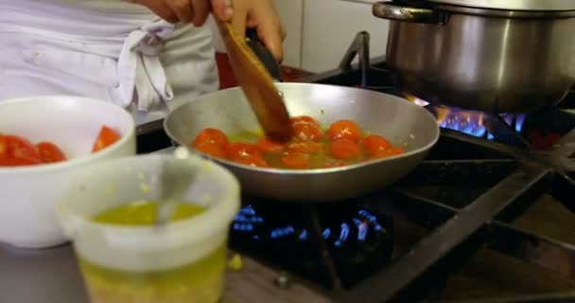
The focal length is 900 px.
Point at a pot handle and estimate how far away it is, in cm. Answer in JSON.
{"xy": [264, 55], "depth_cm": 104.1}
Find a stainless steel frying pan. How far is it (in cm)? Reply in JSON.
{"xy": [326, 112], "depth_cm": 103.1}
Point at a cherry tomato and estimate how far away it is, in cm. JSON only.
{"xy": [241, 151], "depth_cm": 89.7}
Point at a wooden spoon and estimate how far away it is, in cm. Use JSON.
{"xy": [256, 85], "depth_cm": 90.2}
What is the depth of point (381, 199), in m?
0.875
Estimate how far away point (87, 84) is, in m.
1.140
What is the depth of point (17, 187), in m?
0.706
